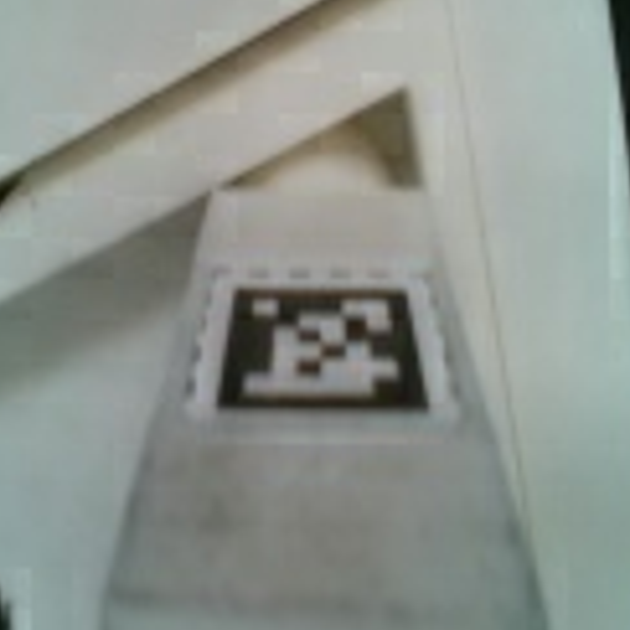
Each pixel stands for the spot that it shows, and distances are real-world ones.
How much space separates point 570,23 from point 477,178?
1.7cm

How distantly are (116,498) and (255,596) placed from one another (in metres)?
0.10

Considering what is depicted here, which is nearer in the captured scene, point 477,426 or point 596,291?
point 477,426

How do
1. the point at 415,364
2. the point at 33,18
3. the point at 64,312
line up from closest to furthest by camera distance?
1. the point at 415,364
2. the point at 33,18
3. the point at 64,312

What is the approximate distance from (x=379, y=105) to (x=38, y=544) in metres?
0.08

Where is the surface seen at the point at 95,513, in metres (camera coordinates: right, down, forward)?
(-0.042, 0.021, 0.155)

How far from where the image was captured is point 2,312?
14.7cm

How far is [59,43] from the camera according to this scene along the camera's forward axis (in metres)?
0.11

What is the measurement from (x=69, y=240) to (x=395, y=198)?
47 mm

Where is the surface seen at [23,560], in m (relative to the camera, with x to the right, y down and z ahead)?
(-0.056, 0.026, 0.156)

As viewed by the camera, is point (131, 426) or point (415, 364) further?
point (131, 426)

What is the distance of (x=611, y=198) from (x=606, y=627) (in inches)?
1.49

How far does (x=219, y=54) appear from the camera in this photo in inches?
4.45

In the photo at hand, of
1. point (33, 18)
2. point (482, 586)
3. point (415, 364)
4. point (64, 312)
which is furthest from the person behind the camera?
point (64, 312)

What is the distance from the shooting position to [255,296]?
3.66 inches

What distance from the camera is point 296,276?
0.320 ft

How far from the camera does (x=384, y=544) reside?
62 millimetres

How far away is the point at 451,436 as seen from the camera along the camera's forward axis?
72 mm

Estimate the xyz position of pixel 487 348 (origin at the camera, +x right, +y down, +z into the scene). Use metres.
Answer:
(0.025, 0.003, 0.121)

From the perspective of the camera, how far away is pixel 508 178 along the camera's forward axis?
0.382ft

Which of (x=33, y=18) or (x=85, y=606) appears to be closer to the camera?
(x=33, y=18)

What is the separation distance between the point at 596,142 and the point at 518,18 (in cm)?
1.5

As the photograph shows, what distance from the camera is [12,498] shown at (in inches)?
6.06
